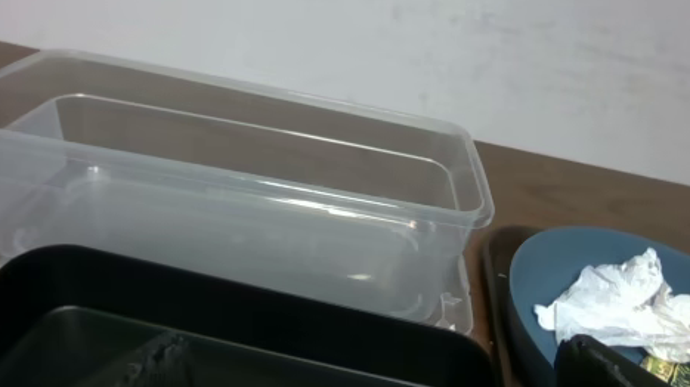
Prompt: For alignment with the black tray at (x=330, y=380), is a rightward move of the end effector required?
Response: No

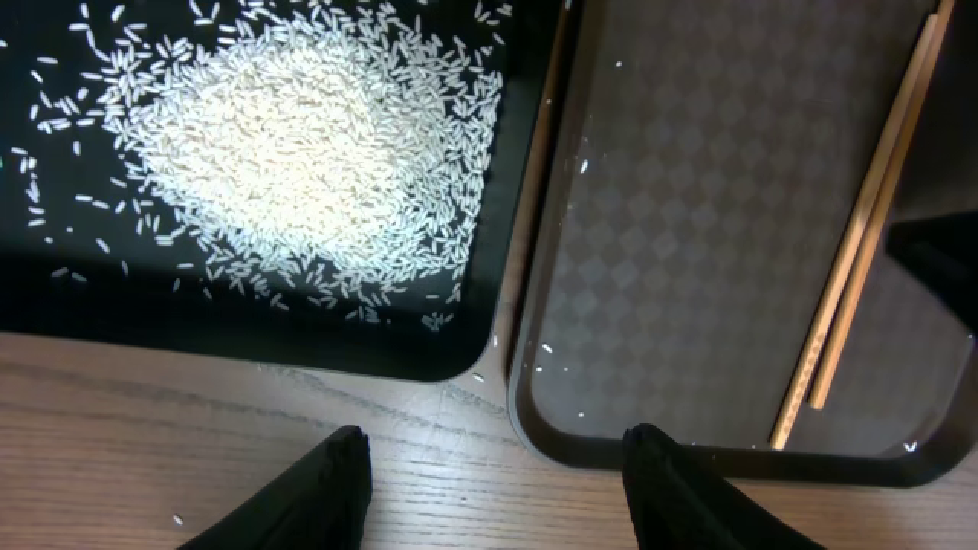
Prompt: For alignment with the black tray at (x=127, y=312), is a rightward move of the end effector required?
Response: No

